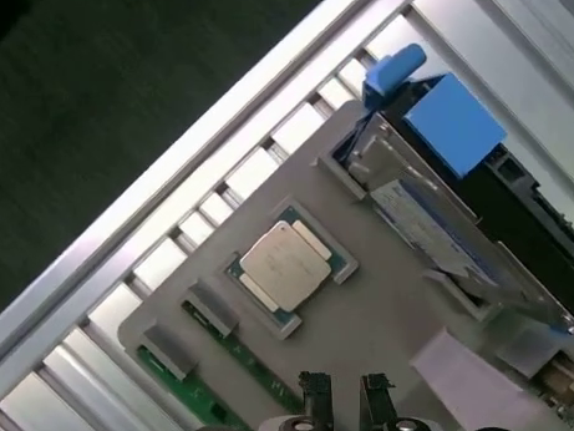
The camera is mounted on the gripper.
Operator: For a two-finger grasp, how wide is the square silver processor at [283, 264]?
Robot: To fit around the square silver processor at [283, 264], the fingers should spread 0.043 meters.
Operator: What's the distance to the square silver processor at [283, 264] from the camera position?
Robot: The square silver processor at [283, 264] sits 0.284 meters from the camera.
